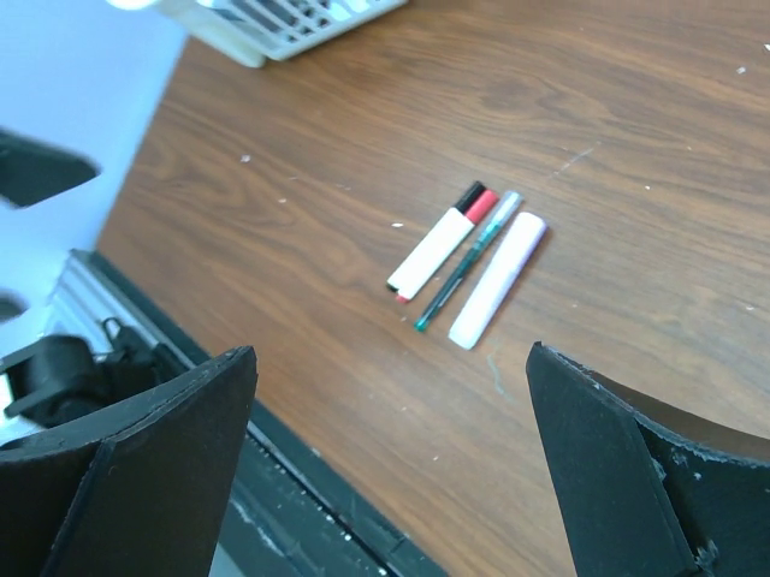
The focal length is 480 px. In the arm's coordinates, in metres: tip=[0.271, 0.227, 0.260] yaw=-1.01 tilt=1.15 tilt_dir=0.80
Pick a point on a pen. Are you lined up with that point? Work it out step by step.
Pen: at (511, 198)
Going straight down, the gripper lands at: (548, 379)
Offset right in the picture ≈ -0.016 m
Offset up in the picture ≈ 0.146 m
Picture right, in the arm's axes = (cos(yaw), sin(yaw)) = (cos(-1.01), sin(-1.01)) = (0.532, -0.847)
Picture up, in the arm's axes = (-sin(yaw), cos(yaw)) = (0.847, 0.532)
Move = offset right × picture right + offset up × picture up = -0.016 × (0.532, -0.847) + 0.146 × (0.847, 0.532) = (0.115, 0.091) m
Goal = tip + move = (0.271, 0.227) + (0.115, 0.091) = (0.386, 0.318) m
Length of the move = √(0.115² + 0.091²) = 0.147 m
Lined up (within 0.02 m)? 0.147 ≥ 0.02, so no
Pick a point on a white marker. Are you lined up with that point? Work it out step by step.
White marker: at (527, 228)
Going straight down, the gripper lands at: (548, 379)
Offset right in the picture ≈ -0.004 m
Offset up in the picture ≈ 0.114 m
Picture right, in the arm's axes = (cos(yaw), sin(yaw)) = (cos(-1.01), sin(-1.01)) = (0.532, -0.847)
Picture up, in the arm's axes = (-sin(yaw), cos(yaw)) = (0.847, 0.532)
Move = offset right × picture right + offset up × picture up = -0.004 × (0.532, -0.847) + 0.114 × (0.847, 0.532) = (0.094, 0.064) m
Goal = tip + move = (0.271, 0.227) + (0.094, 0.064) = (0.365, 0.291) m
Length of the move = √(0.094² + 0.064²) = 0.114 m
Lined up (within 0.02 m)? 0.114 ≥ 0.02, so no
